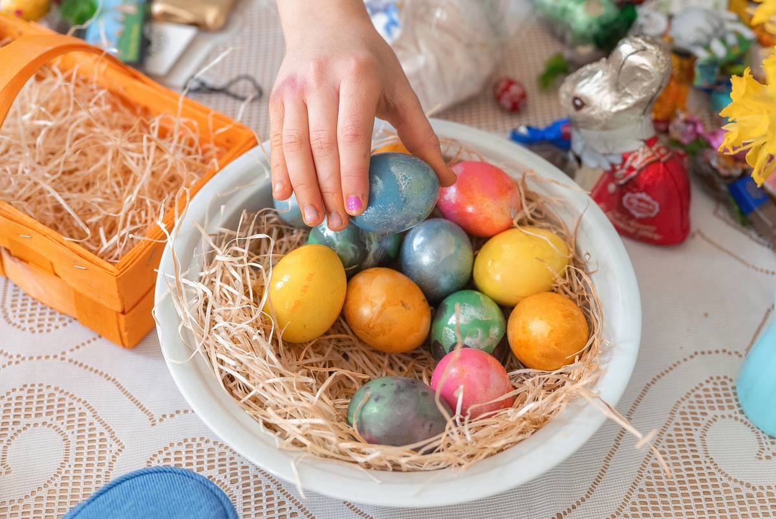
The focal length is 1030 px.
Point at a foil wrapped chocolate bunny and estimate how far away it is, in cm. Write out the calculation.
Position in the image: (628, 142)
Opposite edges: (610, 54), (655, 242)
Size in the image = sqrt((655 - 610)^2 + (242 - 54)^2) = 193 px
Real size ≈ 13.0 cm
Depth = focal length * real size / size in the image = 1030 * 13.0 / 193 = 69.4 cm
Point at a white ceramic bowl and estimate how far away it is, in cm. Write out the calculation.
Position in the image: (408, 485)
Opposite edges: (160, 342), (637, 349)
Size in the image = sqrt((637 - 160)^2 + (349 - 342)^2) = 477 px
Real size ≈ 25.2 cm
Depth = focal length * real size / size in the image = 1030 * 25.2 / 477 = 54.4 cm
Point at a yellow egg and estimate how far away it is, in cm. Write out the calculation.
Position in the image: (519, 264)
Opposite edges: (474, 283), (565, 244)
Size in the image = sqrt((565 - 474)^2 + (283 - 244)^2) = 99 px
Real size ≈ 5.7 cm
Depth = focal length * real size / size in the image = 1030 * 5.7 / 99 = 59.3 cm
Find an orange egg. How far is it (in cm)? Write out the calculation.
Position in the image: (387, 310)
Opposite edges: (350, 279), (422, 342)
Size in the image = sqrt((422 - 350)^2 + (342 - 279)^2) = 96 px
Real size ≈ 5.4 cm
Depth = focal length * real size / size in the image = 1030 * 5.4 / 96 = 57.9 cm
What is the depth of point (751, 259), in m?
0.729
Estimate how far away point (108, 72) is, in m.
0.740
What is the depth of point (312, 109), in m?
0.560
